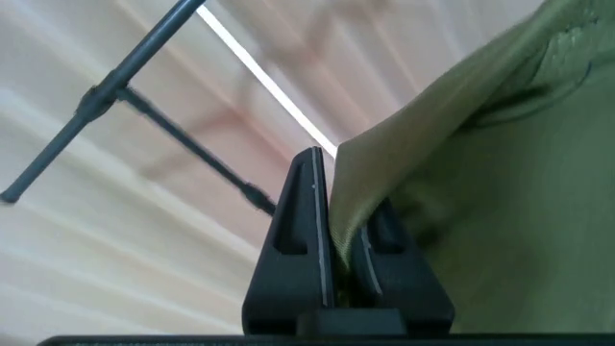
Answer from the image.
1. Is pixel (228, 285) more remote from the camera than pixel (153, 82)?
yes
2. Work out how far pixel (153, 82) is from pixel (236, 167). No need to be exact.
28 cm
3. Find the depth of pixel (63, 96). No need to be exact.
65 cm
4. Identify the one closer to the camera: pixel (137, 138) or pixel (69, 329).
pixel (137, 138)
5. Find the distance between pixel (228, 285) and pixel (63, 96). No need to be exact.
76 cm
